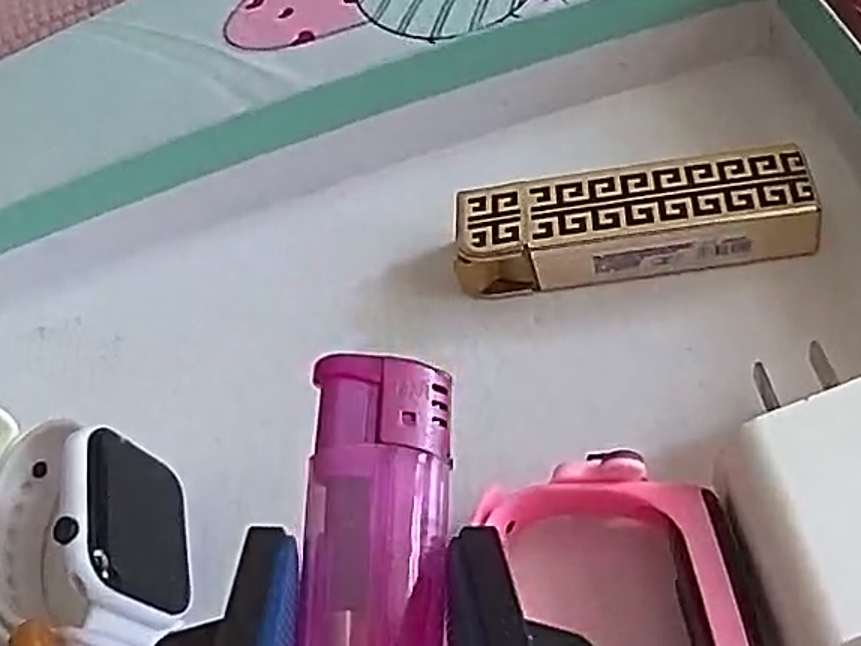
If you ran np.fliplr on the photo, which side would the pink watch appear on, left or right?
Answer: left
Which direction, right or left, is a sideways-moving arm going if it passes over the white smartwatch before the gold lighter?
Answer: right
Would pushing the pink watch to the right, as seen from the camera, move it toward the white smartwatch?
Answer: no
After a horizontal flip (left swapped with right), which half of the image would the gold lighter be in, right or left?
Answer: left
